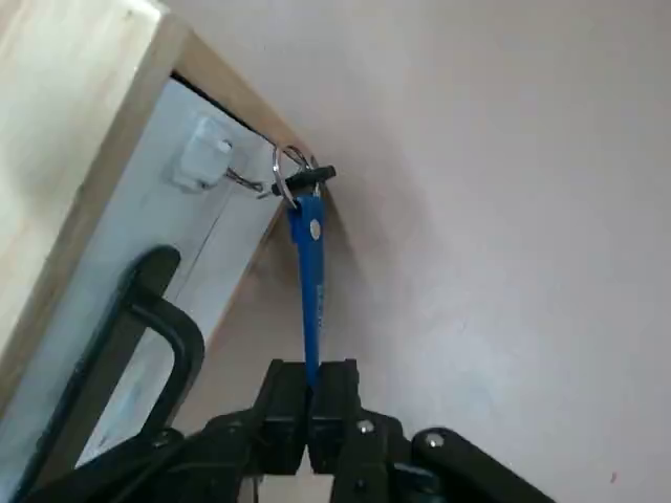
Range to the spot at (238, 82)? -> The spot at (238, 82) is at a depth of 14.0 centimetres.
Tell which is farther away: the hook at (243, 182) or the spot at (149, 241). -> Between the hook at (243, 182) and the spot at (149, 241), the greater distance from the camera belongs to the hook at (243, 182).
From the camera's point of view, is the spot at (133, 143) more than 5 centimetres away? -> Yep.
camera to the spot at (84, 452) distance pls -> The spot at (84, 452) appears at a camera distance of 18.0 centimetres.
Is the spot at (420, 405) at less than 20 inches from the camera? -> Yep.
